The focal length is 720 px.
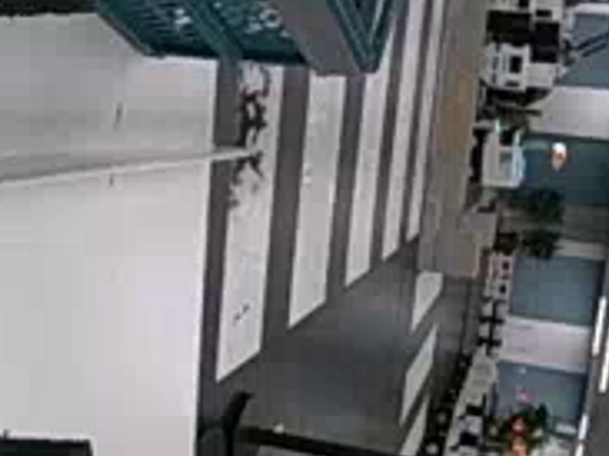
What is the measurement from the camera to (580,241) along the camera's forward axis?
1269.9cm

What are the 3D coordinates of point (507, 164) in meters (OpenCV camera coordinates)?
(2.627, -0.819, 9.152)

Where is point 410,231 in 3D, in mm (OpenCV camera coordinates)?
(900, 27, 6020)

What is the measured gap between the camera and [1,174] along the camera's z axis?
33.1 centimetres

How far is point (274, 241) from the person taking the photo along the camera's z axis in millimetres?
2971

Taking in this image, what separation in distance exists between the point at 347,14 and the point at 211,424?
239.8 cm

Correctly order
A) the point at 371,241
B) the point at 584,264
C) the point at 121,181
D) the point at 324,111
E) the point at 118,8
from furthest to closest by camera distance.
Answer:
1. the point at 584,264
2. the point at 371,241
3. the point at 324,111
4. the point at 121,181
5. the point at 118,8

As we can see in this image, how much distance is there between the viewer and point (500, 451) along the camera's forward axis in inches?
395.50

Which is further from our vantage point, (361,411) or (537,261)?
(537,261)

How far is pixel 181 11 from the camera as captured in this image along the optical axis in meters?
0.445

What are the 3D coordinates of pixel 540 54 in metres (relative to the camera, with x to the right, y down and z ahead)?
(3.120, -2.289, 9.289)

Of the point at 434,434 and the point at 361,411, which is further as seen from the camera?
the point at 434,434

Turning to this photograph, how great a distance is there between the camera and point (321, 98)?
3.287 m

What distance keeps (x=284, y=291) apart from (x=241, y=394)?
0.530m

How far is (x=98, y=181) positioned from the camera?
18.20 inches

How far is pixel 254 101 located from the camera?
101.76 inches

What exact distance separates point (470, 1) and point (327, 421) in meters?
4.595

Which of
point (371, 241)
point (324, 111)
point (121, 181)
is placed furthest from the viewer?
point (371, 241)

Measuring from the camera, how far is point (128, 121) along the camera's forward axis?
486mm

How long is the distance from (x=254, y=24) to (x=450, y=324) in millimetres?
10285

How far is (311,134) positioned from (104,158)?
2813mm

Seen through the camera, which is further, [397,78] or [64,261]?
[397,78]

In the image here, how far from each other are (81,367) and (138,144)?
0.151 m
